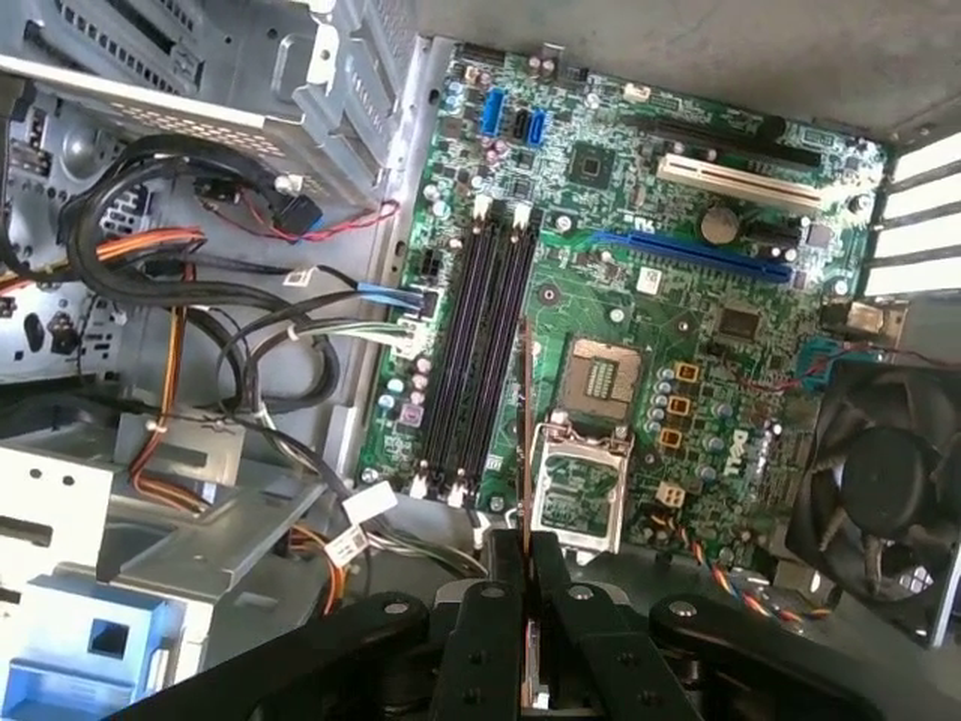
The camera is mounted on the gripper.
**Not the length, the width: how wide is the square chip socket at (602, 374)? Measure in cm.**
Somewhere near 3.9 cm.

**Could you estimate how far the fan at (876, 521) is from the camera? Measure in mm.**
Estimated at 230 mm.

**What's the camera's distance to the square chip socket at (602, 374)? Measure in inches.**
12.8 in, roughly.

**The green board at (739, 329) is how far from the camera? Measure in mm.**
Looks like 323 mm.

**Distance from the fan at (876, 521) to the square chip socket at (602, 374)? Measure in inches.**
Looks like 5.6 in.

